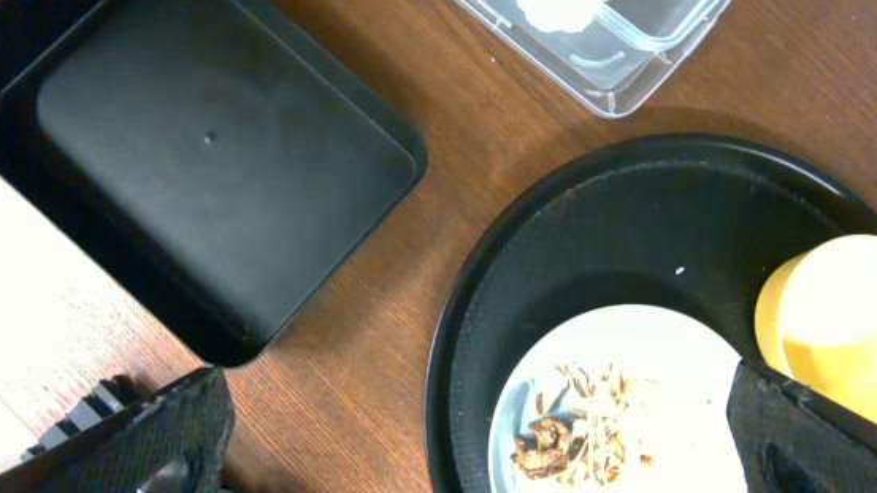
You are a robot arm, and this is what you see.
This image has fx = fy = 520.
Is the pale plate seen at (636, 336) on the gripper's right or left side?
Right

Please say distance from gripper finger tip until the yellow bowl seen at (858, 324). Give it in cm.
About 37 centimetres

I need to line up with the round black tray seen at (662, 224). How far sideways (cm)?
Right: 13 centimetres

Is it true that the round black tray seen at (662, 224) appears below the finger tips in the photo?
No

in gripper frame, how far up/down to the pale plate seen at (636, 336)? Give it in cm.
Down: 16 centimetres

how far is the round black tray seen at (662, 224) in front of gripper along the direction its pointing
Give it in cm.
About 25 centimetres

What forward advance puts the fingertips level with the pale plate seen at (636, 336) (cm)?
About 20 centimetres

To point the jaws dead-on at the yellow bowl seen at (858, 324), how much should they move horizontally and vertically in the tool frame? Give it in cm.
Right: 26 centimetres, down: 15 centimetres

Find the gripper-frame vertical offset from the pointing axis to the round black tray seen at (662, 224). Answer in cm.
Down: 10 centimetres

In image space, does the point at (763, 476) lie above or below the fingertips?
Below

